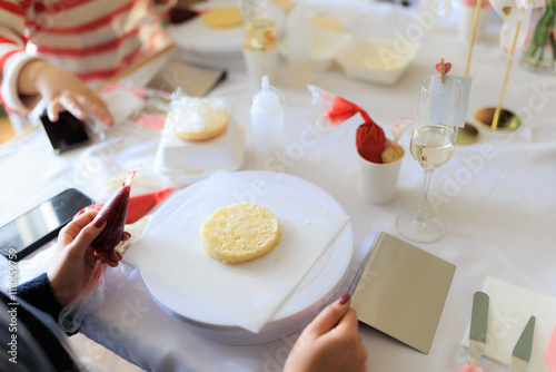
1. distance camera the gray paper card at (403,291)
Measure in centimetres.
The z-distance from the camera to the gray paper card at (403,291) is 74.1cm.
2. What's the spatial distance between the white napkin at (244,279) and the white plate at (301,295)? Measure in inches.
The real-world distance between the white napkin at (244,279) and the white plate at (301,295) is approximately 2.8in.
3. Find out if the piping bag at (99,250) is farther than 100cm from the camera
nope
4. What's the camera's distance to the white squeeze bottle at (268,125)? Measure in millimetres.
The range from the camera to the white squeeze bottle at (268,125) is 930mm.
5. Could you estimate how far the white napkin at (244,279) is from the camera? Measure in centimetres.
The range from the camera to the white napkin at (244,279) is 71.6cm.
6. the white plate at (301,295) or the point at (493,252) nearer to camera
Between the white plate at (301,295) and the point at (493,252), the lens is nearest to the white plate at (301,295).
